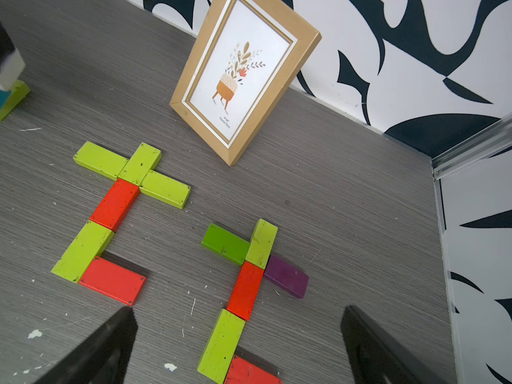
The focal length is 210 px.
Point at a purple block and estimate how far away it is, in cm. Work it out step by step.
Position in the image: (283, 274)
Edges: (266, 264), (306, 288)
Size in the image = √((306 - 266)² + (288 - 264)²) = 47 px
Actual size ≈ 5.9 cm
Distance from the camera = focal length · actual size / size in the image = 210 · 5.9 / 47 = 26.4 cm
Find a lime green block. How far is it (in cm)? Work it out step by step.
Position in the image: (214, 363)
Edges: (207, 341), (234, 351)
Size in the image = √((234 - 207)² + (351 - 341)²) = 29 px
Actual size ≈ 3.1 cm
Distance from the camera = focal length · actual size / size in the image = 210 · 3.1 / 29 = 22.4 cm
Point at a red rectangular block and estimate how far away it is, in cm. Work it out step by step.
Position in the image: (244, 293)
Edges: (234, 286), (257, 294)
Size in the image = √((257 - 234)² + (294 - 286)²) = 24 px
Actual size ≈ 2.9 cm
Distance from the camera = focal length · actual size / size in the image = 210 · 2.9 / 24 = 25.4 cm
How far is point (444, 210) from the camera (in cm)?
45.8
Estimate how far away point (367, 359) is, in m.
0.079
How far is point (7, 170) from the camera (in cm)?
27.2
